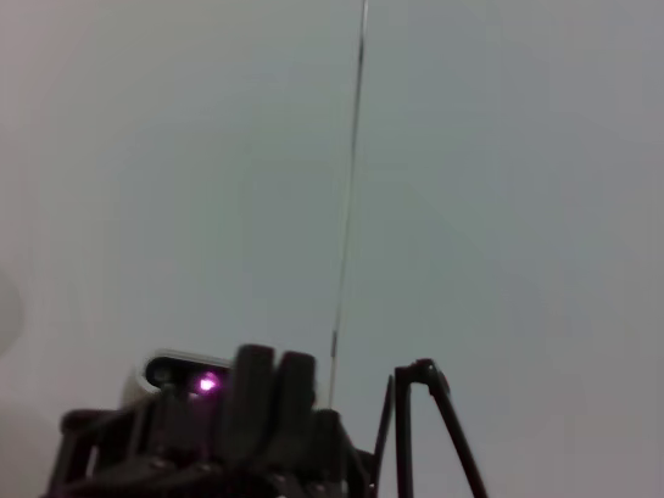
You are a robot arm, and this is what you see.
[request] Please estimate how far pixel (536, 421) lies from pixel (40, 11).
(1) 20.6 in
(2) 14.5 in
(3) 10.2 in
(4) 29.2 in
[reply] 1
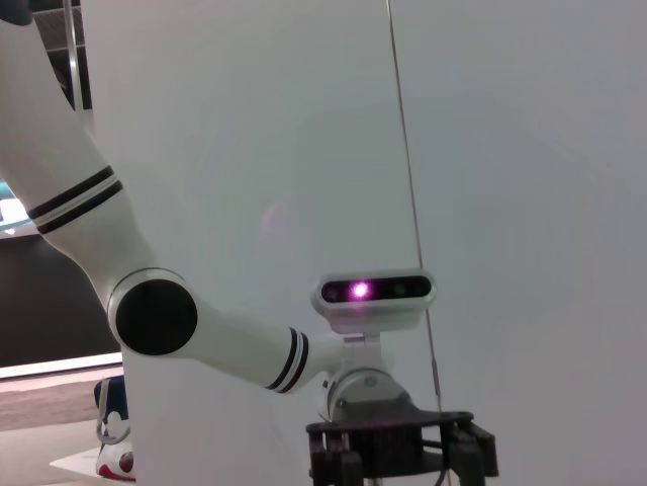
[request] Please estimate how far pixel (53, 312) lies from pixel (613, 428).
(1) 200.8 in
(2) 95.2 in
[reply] 2
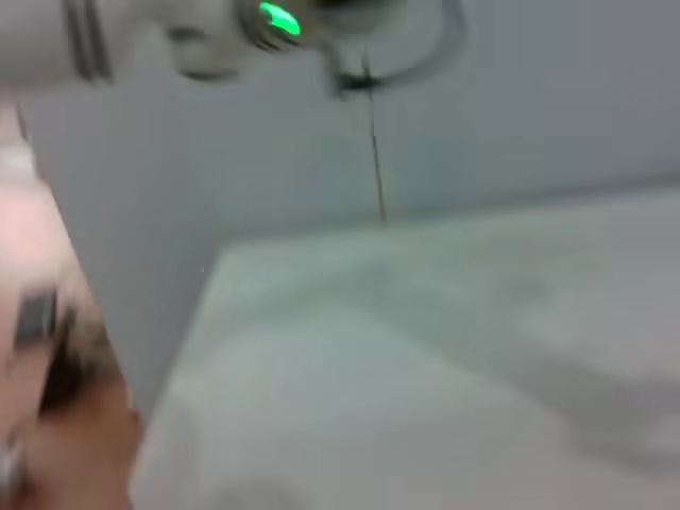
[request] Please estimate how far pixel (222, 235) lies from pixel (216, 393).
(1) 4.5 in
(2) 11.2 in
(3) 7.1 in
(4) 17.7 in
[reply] 2
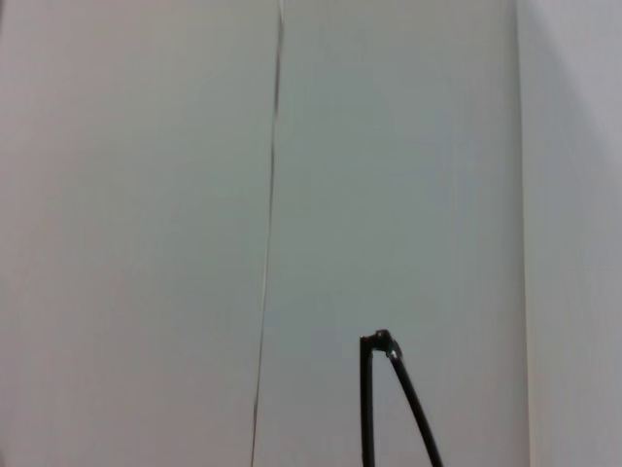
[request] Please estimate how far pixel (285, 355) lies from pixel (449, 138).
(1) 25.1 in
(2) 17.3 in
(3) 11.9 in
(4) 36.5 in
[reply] 3
